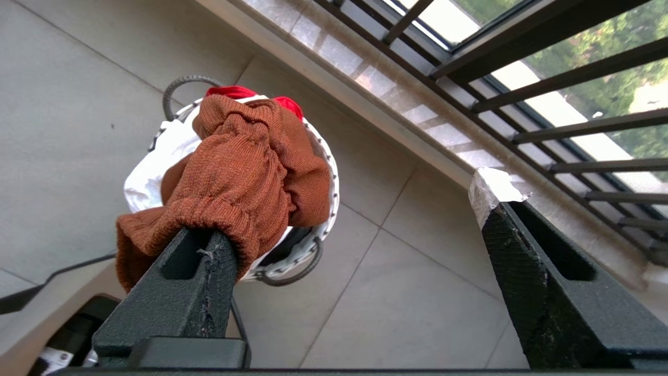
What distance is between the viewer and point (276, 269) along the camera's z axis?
22.08 inches

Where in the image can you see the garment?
(235, 172)

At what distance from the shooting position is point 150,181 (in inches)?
19.63

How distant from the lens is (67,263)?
2.584ft

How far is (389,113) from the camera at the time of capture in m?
0.631

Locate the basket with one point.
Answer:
[293, 260]
